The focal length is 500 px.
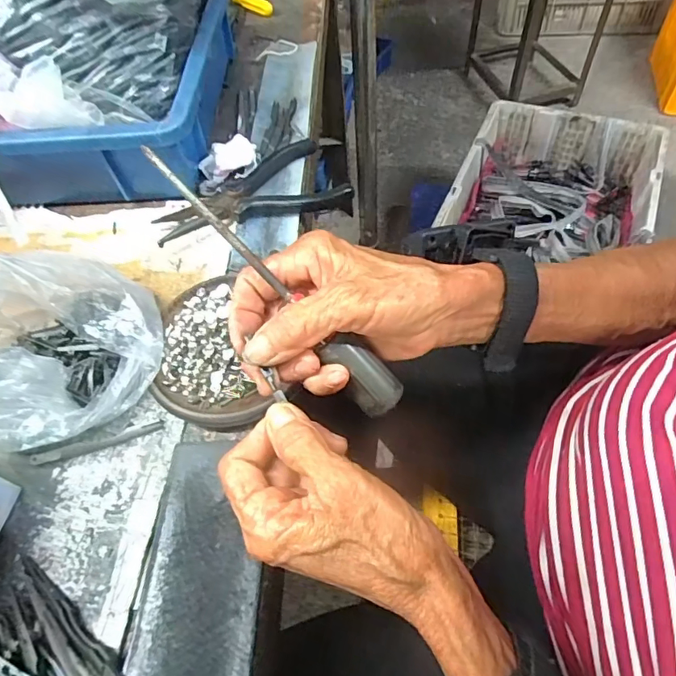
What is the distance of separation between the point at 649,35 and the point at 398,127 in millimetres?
959

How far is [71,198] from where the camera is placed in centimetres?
43.8

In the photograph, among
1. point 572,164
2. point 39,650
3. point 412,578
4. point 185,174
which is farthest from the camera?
point 572,164

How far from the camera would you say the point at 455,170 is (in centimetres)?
140.4

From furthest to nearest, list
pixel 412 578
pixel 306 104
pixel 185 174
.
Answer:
pixel 306 104 → pixel 185 174 → pixel 412 578

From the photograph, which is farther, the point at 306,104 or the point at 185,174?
the point at 306,104

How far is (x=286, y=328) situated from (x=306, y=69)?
0.392m

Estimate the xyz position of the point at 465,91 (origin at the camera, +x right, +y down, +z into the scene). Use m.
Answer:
(0.406, -0.783, 1.581)

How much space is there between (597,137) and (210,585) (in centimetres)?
113.5

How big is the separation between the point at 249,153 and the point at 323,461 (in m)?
0.312

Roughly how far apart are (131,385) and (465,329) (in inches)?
7.96

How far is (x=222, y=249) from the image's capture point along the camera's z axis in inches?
15.30

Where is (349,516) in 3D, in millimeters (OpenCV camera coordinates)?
(5, 71, 199)

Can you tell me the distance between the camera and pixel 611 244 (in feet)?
3.195

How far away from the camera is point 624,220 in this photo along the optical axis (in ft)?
3.292

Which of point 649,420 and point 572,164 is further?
point 572,164

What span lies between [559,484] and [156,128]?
0.364 metres

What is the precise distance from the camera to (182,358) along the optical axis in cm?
32.0

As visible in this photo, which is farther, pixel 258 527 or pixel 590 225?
pixel 590 225

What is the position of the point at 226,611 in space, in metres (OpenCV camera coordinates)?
(-0.053, 0.130, 0.237)

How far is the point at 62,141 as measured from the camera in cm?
36.5

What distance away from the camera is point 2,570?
0.267 metres

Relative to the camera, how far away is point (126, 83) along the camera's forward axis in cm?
40.8
